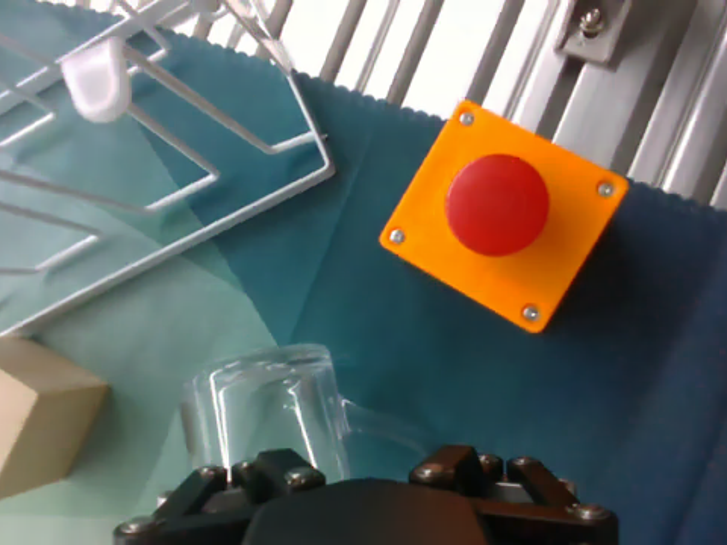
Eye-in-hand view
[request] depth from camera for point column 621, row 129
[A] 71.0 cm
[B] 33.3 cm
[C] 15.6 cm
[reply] [B]
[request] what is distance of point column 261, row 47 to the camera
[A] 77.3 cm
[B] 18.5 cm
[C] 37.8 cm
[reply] [C]
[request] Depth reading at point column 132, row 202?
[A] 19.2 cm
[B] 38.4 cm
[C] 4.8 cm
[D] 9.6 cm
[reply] [B]
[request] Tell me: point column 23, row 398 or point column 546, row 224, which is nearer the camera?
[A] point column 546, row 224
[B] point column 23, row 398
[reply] [A]
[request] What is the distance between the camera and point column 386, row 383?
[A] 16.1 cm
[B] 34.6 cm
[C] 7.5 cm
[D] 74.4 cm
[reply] [B]
